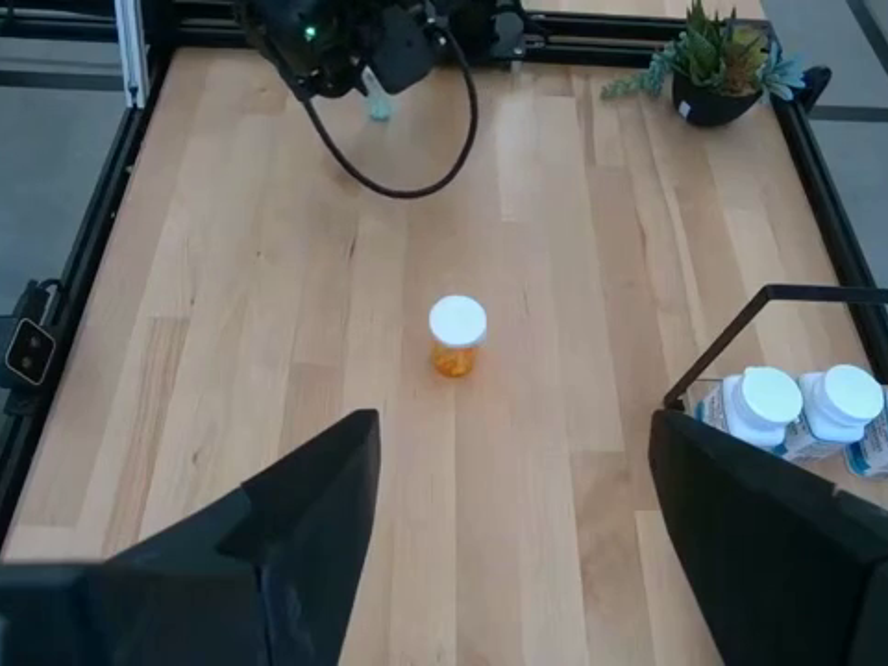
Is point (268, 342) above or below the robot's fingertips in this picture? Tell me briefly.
Point (268, 342) appears above the robot's fingertips in the picture.
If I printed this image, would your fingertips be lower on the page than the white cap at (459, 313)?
Yes.
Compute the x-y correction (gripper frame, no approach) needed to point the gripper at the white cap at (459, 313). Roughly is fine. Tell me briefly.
Go 1 cm to the left and 10 cm down.
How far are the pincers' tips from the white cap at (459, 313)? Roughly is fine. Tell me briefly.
I estimate 37 cm.
